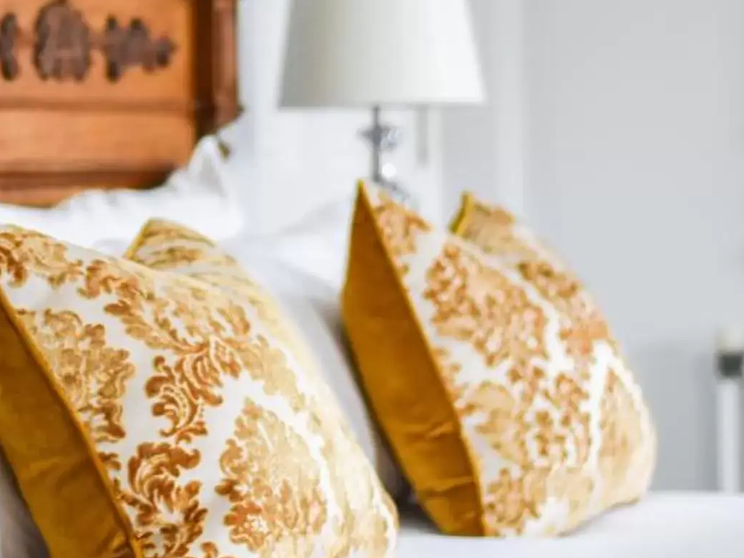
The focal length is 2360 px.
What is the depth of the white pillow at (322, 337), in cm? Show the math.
Opposite edges: (234, 237), (407, 500)
True span ≈ 38.3 cm
Span in the image = √((407 − 234)² + (500 − 237)²) = 315 px
Depth = focal length × true span ÷ span in the image = 2360 × 38.3 ÷ 315 = 286.9 cm
